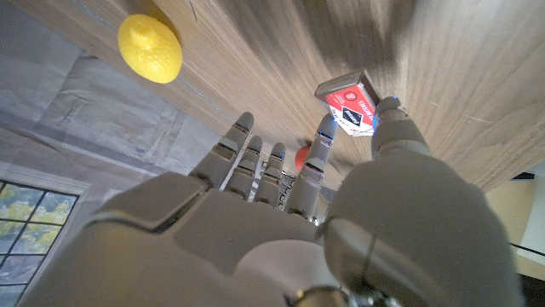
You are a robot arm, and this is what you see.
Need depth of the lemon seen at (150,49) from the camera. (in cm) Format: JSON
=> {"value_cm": 19.0}
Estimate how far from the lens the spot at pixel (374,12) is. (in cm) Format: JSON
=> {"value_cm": 11.4}
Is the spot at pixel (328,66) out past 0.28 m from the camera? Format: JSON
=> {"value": false}
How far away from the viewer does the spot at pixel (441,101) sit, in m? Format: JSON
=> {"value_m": 0.156}
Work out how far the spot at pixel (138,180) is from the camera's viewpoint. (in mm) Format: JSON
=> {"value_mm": 548}
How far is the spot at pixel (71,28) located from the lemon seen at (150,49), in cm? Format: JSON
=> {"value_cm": 30.4}
